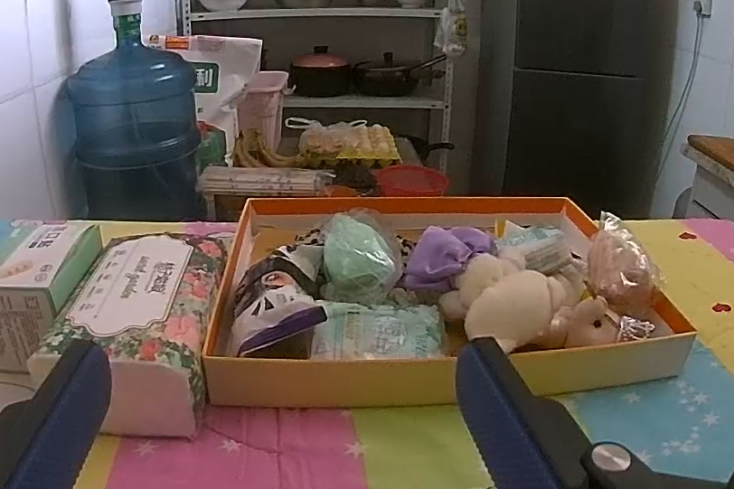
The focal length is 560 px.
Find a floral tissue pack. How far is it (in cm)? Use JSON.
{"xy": [140, 325], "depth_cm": 26.9}
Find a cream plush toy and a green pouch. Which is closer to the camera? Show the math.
Cream plush toy: at (520, 298), depth ≈ 27.8 cm
Green pouch: at (359, 262), depth ≈ 32.7 cm
Compare the depths: 27.8 < 32.7
Closer: cream plush toy
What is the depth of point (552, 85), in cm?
178.8
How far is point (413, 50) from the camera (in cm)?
226.1
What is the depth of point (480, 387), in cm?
10.0
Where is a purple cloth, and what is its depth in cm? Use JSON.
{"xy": [443, 253], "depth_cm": 31.5}
